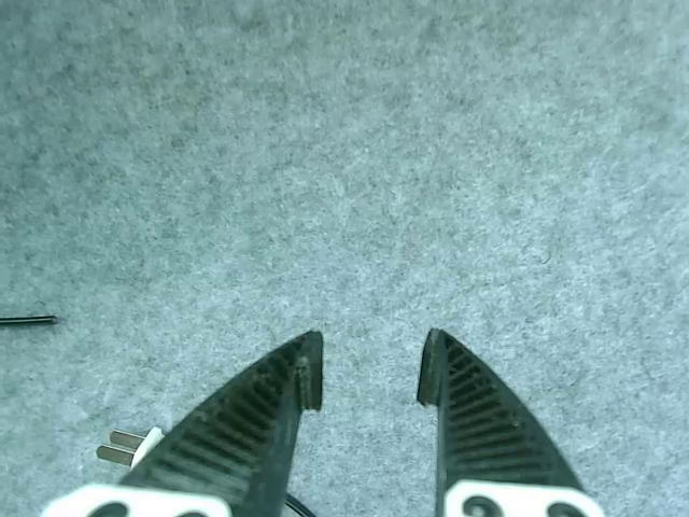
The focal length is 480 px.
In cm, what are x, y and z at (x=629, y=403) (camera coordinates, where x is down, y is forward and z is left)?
(6.2, 21.0, -11.7)

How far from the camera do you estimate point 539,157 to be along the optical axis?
0.20 metres

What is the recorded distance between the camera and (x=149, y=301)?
0.664ft

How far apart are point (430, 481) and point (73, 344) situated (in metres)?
0.16

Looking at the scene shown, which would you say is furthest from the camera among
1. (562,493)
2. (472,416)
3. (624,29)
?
(624,29)

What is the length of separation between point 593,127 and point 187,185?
16.4cm

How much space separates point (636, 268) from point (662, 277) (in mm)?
12

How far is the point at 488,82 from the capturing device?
0.629 feet

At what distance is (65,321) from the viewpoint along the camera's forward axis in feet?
0.67

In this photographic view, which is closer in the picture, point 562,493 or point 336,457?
point 562,493

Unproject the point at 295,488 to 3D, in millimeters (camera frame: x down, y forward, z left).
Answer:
(101, 215, 27)

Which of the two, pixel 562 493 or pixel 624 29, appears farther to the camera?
pixel 624 29

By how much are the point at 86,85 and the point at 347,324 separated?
140 mm

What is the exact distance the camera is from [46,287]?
0.20m

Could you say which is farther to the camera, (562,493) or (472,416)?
(472,416)

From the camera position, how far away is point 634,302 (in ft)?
0.67

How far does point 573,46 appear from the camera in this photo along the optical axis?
0.19 m

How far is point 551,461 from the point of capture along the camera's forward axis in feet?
0.28

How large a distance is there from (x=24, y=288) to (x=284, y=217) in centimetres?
11.2

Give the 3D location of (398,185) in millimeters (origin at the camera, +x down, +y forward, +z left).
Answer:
(-30, 197, -17)

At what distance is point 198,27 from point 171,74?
21mm

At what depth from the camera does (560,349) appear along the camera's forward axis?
0.21 meters

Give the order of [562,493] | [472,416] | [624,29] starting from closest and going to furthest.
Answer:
[562,493]
[472,416]
[624,29]
